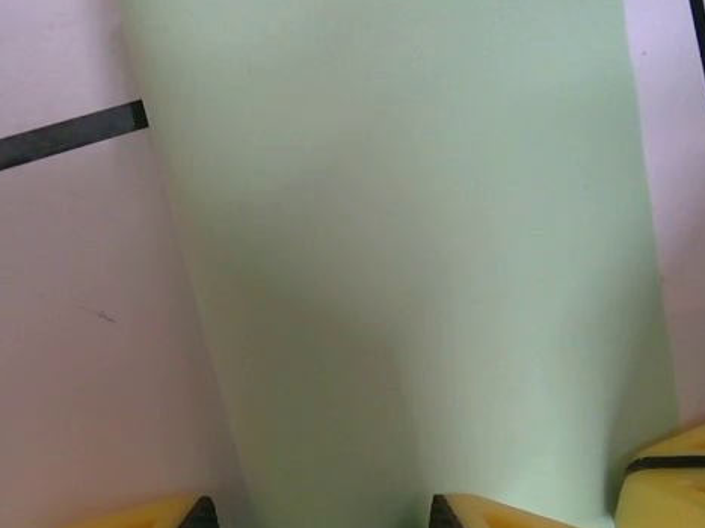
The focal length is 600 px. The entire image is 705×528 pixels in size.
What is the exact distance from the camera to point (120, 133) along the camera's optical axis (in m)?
0.084

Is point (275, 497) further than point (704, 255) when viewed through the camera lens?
No

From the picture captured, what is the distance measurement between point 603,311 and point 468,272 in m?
0.032

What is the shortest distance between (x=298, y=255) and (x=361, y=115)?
0.082 feet

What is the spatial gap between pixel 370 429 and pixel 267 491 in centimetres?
1.9

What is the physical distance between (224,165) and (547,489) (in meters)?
0.085

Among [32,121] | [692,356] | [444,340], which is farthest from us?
[692,356]

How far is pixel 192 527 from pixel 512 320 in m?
0.066

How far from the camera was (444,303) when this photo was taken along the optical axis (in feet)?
0.346

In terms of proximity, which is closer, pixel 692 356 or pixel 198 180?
pixel 198 180

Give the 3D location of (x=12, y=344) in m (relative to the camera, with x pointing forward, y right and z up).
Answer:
(0.079, -0.047, -0.011)

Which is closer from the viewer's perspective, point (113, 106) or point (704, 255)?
point (113, 106)

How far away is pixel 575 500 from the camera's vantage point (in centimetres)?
11.8

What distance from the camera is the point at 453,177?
0.106 m

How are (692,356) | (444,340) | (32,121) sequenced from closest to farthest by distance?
(32,121) → (444,340) → (692,356)

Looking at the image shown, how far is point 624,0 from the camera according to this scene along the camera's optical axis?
0.119m

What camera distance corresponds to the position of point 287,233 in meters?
0.094

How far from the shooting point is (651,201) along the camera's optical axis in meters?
0.123

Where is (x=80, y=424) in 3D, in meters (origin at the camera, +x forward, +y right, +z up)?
(0.082, -0.039, -0.023)

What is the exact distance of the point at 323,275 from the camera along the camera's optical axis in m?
0.096

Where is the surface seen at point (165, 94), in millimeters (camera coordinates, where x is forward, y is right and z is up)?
(86, -27, 24)

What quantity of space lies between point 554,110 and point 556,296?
0.034 m

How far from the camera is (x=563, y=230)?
0.377 feet
